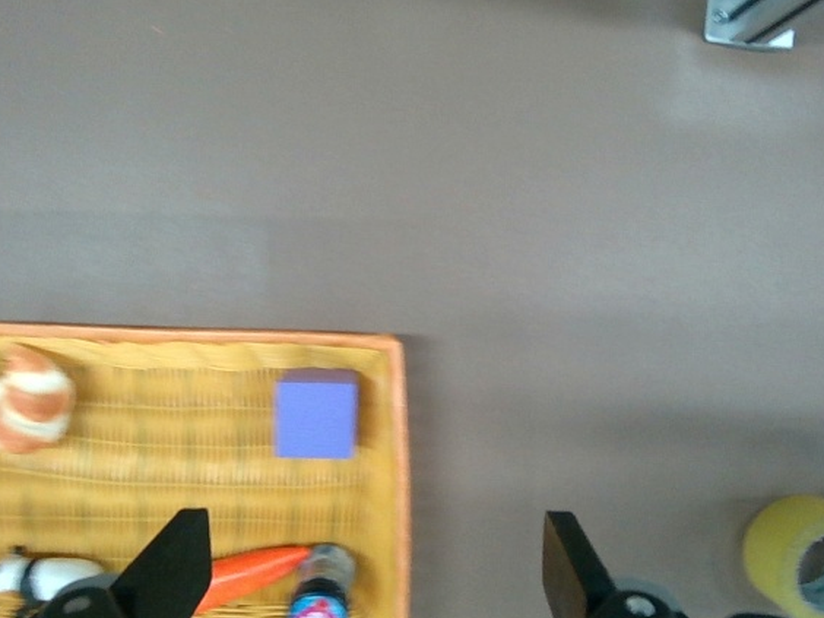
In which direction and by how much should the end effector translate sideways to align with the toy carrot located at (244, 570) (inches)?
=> left: 5.3
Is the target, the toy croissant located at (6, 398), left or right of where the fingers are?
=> left
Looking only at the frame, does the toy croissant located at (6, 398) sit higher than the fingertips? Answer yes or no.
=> yes
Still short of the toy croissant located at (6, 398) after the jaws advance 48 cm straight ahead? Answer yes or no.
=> no
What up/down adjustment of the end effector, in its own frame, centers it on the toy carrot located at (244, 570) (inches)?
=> down: 6.7
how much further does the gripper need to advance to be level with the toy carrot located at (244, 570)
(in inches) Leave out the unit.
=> 12.0
